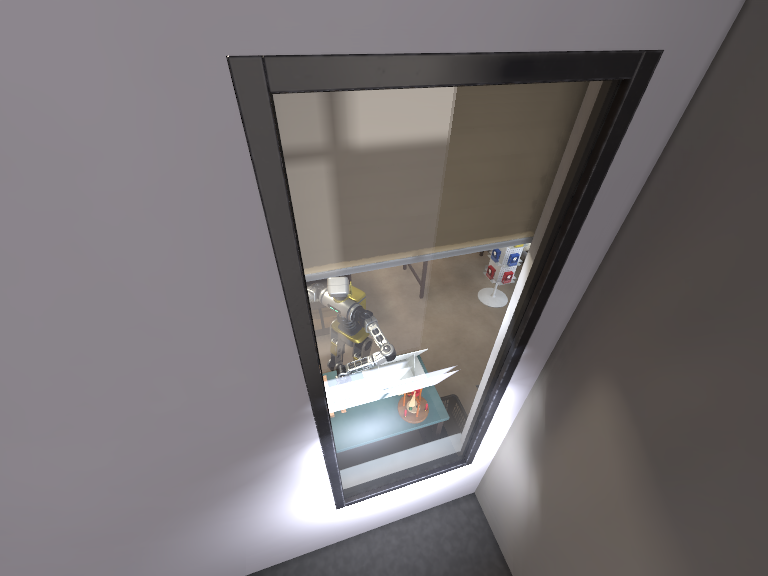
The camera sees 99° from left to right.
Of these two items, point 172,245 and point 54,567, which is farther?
point 54,567

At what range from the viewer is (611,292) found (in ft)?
3.493

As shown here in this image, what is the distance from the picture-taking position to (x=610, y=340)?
1.101 metres

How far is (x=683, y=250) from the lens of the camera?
845mm

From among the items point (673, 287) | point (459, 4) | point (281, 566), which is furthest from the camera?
point (281, 566)

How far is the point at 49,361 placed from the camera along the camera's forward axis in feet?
2.319

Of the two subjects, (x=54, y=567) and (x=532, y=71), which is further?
(x=54, y=567)

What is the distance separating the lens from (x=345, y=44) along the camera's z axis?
511mm

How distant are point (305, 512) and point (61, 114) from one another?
6.169 ft

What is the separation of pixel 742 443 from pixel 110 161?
144.8 cm

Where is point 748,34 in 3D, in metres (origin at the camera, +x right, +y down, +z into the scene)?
(0.735, -0.512, 0.664)

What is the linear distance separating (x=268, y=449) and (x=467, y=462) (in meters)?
1.290

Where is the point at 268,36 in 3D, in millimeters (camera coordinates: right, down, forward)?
(-168, -365, 478)

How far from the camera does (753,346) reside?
74.5 centimetres

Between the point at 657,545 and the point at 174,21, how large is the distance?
1.787 meters

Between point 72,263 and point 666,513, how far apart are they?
1675 millimetres

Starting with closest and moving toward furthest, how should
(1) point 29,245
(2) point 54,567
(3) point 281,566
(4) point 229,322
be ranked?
1. (1) point 29,245
2. (4) point 229,322
3. (2) point 54,567
4. (3) point 281,566

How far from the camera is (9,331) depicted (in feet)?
2.098

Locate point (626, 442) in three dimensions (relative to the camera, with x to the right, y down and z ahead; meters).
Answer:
(0.820, 0.523, 1.113)

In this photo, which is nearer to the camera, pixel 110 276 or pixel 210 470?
pixel 110 276

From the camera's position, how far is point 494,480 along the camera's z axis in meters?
2.113

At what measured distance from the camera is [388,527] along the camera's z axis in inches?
90.69

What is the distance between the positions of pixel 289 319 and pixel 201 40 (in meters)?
0.568
